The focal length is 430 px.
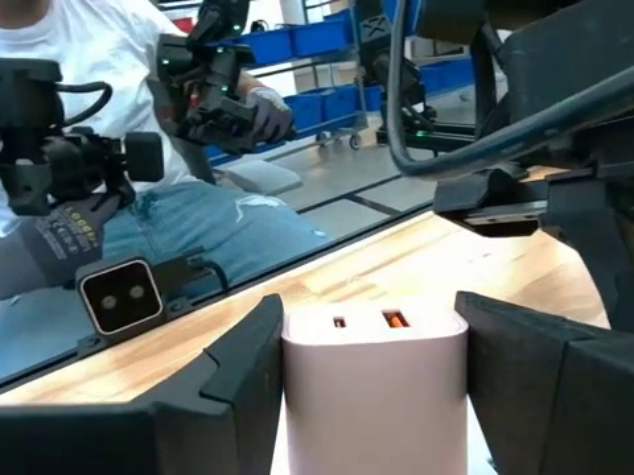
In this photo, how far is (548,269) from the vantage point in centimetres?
26.0

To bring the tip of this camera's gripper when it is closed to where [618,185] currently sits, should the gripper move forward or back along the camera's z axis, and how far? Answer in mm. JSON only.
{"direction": "forward", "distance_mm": 46}

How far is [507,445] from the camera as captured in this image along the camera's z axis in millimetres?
72

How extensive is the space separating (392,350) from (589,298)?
19.5 centimetres

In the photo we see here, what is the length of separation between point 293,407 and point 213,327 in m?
0.19

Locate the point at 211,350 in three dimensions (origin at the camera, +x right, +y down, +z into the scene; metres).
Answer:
(-0.018, 0.020, 0.074)

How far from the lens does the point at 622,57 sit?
0.12m

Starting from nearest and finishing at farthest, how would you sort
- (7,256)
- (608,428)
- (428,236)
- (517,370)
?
(608,428) < (517,370) < (428,236) < (7,256)

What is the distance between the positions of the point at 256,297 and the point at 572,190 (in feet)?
0.65

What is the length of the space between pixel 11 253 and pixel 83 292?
0.16m

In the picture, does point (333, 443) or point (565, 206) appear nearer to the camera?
point (333, 443)

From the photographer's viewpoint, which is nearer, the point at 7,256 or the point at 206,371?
the point at 206,371

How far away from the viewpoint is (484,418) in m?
0.08

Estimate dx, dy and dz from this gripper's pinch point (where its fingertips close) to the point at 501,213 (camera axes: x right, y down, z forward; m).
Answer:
(0.074, -0.030, 0.086)

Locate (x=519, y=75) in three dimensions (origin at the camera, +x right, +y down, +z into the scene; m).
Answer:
(0.064, -0.051, 0.133)

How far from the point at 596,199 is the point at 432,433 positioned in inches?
4.75

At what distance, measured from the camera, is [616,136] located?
5.78 inches

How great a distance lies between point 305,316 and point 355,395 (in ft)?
0.07

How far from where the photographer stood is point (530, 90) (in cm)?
13.1

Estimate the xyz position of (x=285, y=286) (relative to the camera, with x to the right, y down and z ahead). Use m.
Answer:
(-0.021, 0.034, 0.296)

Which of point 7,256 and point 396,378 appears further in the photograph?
point 7,256

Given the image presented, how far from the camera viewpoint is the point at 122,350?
26.7 cm

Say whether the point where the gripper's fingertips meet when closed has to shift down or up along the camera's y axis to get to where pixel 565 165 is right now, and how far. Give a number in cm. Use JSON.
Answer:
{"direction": "up", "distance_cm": 4.7}

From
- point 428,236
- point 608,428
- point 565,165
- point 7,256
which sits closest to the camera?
point 608,428

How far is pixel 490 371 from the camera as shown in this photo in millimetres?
78

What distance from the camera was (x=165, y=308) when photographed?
30.5 centimetres

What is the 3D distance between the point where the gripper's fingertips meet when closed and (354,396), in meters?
0.03
